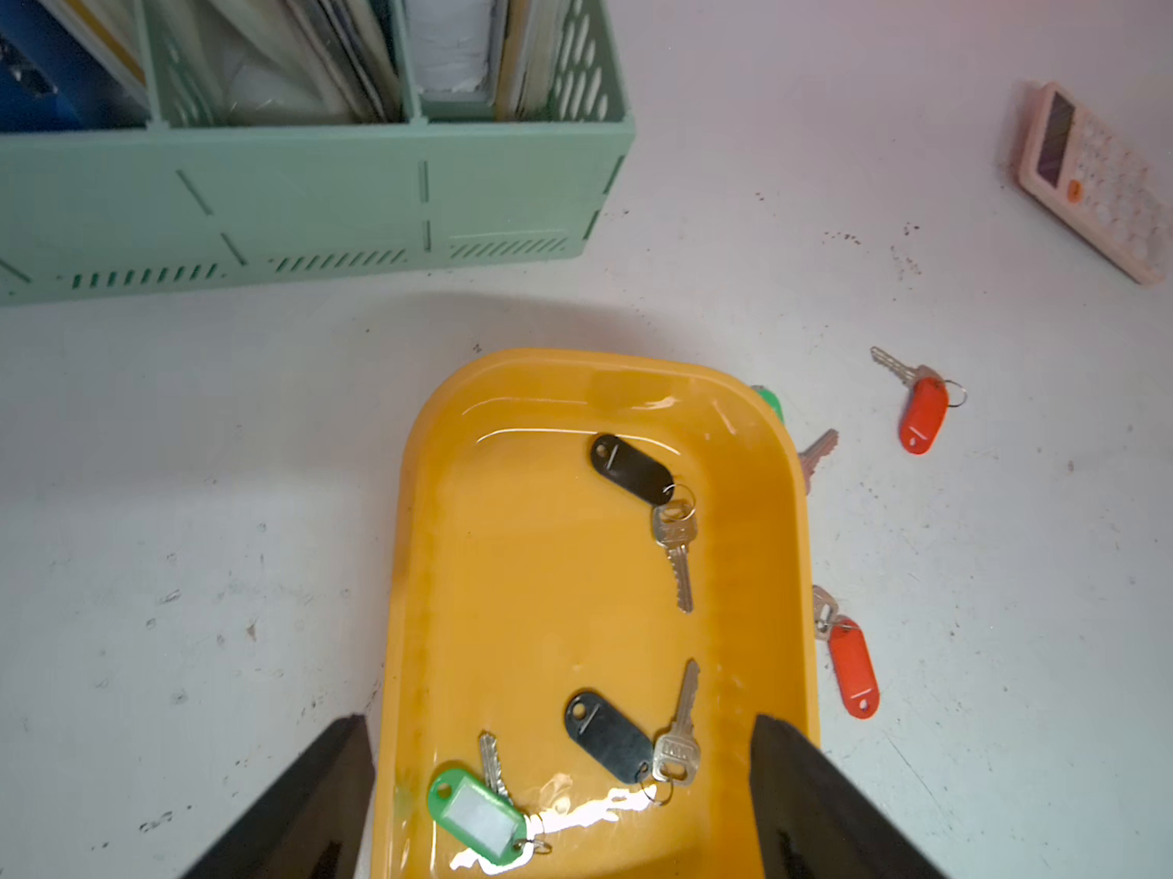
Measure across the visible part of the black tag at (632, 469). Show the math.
Actual size ~ 4.8 cm
Edge pixels: (592, 444), (672, 494)
Apparent size = sqrt((672 - 592)**2 + (494 - 444)**2) = 94 px
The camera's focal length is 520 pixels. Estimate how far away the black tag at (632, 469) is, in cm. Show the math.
Depth = focal length * actual size / apparent size = 520 * 4.8 / 94 = 26.6 cm
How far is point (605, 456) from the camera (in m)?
0.27
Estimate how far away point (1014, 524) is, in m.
0.32
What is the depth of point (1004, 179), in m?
0.37
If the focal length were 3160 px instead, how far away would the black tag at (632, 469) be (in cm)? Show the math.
Depth = focal length * actual size / apparent size = 3160 * 4.8 / 94 = 161.4 cm
